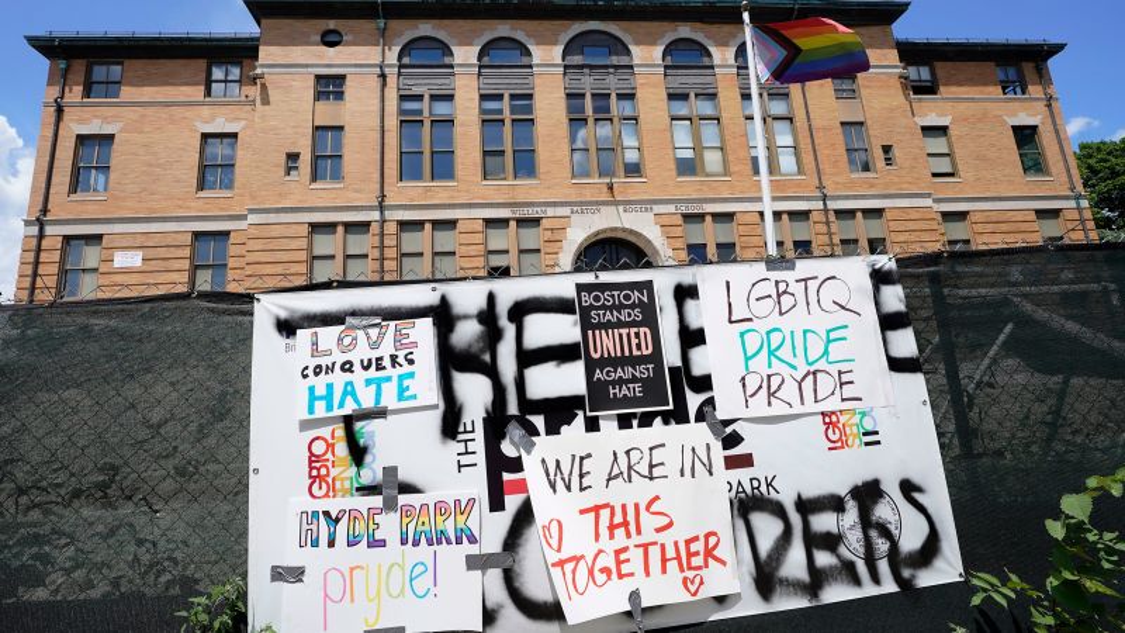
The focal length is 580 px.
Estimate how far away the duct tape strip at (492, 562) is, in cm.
315.2
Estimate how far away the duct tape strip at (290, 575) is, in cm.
311.9
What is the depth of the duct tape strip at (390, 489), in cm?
319.3
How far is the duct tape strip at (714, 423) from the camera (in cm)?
338.7
